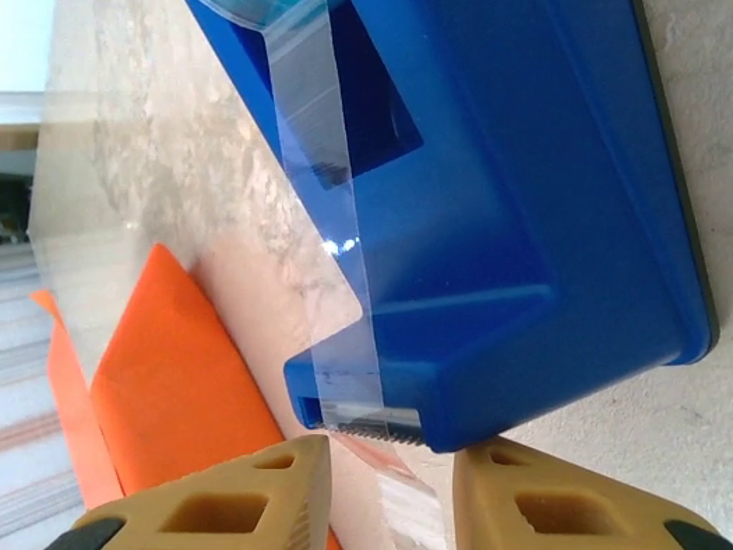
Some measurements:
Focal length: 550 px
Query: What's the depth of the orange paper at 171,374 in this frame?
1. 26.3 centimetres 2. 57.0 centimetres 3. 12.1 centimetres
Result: 1
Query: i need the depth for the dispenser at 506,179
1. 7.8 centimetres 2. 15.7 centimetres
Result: 1
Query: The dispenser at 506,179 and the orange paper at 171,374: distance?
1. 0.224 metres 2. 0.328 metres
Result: 1
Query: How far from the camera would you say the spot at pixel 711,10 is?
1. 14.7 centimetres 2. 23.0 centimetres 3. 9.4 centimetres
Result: 3
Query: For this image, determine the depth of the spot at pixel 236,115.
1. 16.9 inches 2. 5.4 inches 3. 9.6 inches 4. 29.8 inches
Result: 3
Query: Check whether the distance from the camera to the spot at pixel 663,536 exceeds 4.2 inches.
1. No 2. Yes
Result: 1
